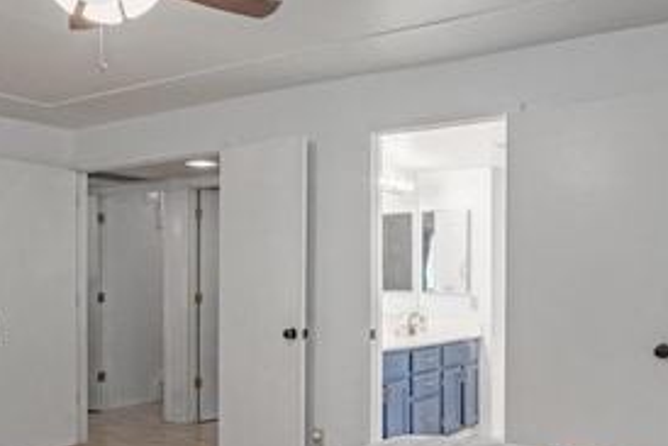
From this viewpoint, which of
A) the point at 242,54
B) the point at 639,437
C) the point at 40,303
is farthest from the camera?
the point at 40,303

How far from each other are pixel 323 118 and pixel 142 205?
368cm

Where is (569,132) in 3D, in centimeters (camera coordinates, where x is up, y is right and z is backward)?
(42, 112, -357)

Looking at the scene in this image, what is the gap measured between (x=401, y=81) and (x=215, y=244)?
10.4ft

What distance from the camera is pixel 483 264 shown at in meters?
6.11

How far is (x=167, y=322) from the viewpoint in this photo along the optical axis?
22.2ft

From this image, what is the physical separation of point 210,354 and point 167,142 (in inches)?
92.7

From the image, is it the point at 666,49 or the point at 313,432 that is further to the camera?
the point at 313,432

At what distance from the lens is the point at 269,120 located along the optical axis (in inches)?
187

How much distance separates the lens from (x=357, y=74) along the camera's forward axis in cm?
435

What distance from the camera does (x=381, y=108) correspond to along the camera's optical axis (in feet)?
14.1

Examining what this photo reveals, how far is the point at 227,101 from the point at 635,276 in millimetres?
2792

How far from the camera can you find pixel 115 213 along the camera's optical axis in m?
7.40

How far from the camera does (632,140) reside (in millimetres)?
3369

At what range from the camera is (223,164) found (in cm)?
477

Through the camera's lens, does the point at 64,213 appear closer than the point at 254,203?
No

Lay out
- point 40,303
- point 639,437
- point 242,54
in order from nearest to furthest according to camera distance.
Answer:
point 639,437 → point 242,54 → point 40,303

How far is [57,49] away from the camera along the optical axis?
3.88 meters

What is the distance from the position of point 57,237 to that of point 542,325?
12.1 feet

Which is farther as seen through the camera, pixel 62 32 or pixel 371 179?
pixel 371 179

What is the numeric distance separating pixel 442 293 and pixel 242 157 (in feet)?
8.07

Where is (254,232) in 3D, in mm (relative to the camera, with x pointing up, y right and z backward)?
(-71, -490, -4624)

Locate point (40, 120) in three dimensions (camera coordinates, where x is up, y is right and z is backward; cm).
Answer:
(73, -215, -554)
